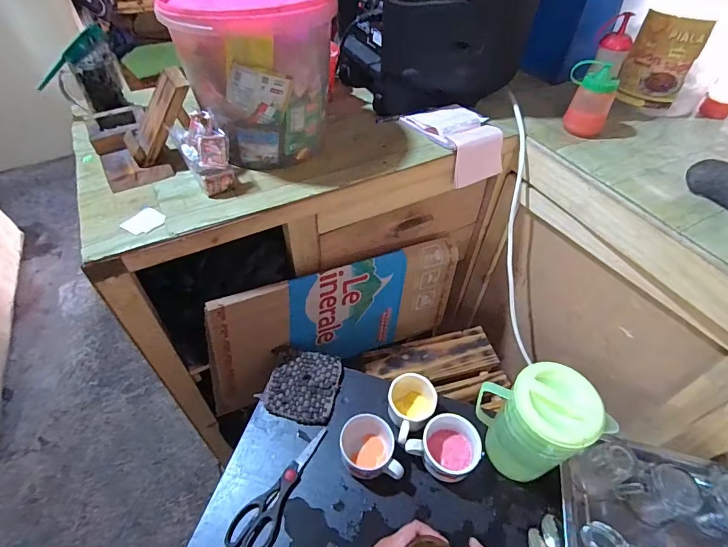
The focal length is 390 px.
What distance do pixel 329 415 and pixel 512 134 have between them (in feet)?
2.107

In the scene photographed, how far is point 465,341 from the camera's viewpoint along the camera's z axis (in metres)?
0.932

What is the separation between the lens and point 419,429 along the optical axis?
644 millimetres

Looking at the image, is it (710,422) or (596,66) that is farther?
(596,66)

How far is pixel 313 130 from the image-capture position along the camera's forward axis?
2.179 ft

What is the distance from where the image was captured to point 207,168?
591mm

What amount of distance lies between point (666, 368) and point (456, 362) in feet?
1.248

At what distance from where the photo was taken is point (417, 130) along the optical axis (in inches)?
30.01

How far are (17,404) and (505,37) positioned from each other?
193.9cm

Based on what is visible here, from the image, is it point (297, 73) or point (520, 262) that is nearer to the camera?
point (297, 73)

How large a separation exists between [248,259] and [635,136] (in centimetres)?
80.7

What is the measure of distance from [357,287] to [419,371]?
25.2 cm

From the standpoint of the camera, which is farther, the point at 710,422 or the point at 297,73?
the point at 710,422

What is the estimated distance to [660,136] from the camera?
2.576ft

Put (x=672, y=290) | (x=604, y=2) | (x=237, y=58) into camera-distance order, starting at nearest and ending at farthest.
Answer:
(x=237, y=58) → (x=672, y=290) → (x=604, y=2)

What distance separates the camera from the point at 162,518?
124.0 centimetres

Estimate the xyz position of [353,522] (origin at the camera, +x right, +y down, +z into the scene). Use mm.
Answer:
(-15, 369, 604)

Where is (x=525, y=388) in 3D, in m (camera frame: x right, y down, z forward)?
(0.213, 0.152, 0.530)

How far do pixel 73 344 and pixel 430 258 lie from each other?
5.157ft

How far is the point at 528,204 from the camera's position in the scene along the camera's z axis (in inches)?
32.34

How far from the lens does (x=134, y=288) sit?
1.931ft

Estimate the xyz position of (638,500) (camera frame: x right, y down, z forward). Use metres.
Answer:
(0.405, 0.333, 0.598)

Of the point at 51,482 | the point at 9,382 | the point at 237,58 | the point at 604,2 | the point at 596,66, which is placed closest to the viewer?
the point at 237,58
